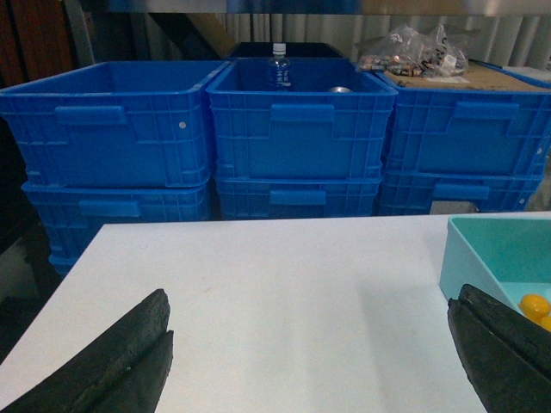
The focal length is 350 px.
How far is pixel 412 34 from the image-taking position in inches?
31.35

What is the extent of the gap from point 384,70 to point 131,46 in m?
0.824

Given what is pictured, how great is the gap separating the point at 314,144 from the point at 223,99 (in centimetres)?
17.0

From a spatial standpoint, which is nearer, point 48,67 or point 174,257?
point 174,257

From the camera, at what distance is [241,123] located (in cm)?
58.8

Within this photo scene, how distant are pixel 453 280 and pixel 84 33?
3.037 ft

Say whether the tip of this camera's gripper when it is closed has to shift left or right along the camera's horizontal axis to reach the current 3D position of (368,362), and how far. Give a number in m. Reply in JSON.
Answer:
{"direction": "right", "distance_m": 0.080}

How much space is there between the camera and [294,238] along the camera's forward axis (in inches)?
22.44

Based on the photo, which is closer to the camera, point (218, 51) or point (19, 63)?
point (19, 63)

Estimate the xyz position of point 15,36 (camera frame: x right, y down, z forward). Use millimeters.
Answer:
(-546, -366, 710)

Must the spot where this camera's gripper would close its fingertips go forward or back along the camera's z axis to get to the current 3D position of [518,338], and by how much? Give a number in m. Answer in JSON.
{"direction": "back", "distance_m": 0.023}

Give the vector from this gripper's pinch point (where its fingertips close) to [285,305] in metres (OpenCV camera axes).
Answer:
(-0.006, 0.091, 0.342)

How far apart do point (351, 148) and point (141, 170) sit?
1.181 ft

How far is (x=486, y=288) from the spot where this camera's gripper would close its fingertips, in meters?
0.315

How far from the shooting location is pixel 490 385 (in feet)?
0.287

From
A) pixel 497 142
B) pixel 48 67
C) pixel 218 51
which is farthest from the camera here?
pixel 218 51

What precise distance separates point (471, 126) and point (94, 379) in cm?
70.5

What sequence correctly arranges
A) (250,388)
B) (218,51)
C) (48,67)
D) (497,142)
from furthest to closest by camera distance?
(218,51) → (48,67) → (497,142) → (250,388)

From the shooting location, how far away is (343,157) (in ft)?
2.045

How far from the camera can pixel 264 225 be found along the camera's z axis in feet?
1.971

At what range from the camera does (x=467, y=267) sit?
1.251ft

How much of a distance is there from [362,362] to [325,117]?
37.7cm

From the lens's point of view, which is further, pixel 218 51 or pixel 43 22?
pixel 218 51

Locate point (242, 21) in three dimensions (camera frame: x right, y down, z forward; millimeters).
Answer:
(-214, -1009, 1806)

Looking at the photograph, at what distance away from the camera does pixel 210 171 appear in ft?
2.082

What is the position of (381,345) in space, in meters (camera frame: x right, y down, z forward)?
(0.109, 0.144, 0.386)

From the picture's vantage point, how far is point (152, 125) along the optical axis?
541mm
